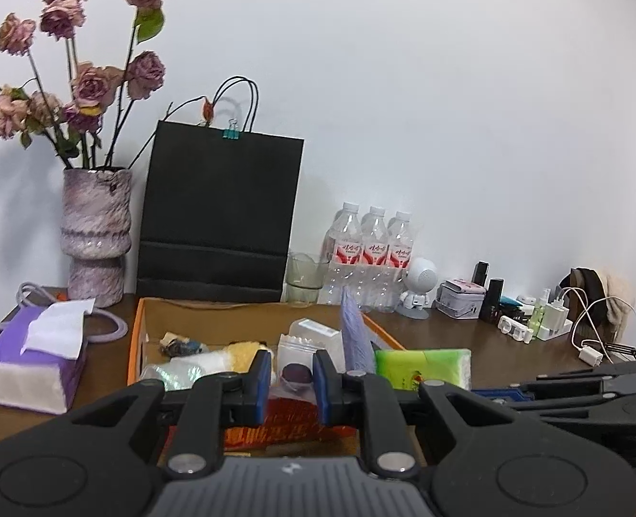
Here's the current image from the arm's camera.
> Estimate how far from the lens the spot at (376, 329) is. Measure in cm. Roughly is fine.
Approximately 50 cm.
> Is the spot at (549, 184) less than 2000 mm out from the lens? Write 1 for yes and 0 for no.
1
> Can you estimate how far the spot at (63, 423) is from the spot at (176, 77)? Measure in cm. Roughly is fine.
Close to 67 cm.
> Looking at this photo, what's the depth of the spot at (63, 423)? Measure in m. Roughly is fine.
Somewhere near 0.06 m.
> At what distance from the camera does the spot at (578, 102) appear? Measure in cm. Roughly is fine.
90 cm.
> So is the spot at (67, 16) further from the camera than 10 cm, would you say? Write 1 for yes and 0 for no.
1
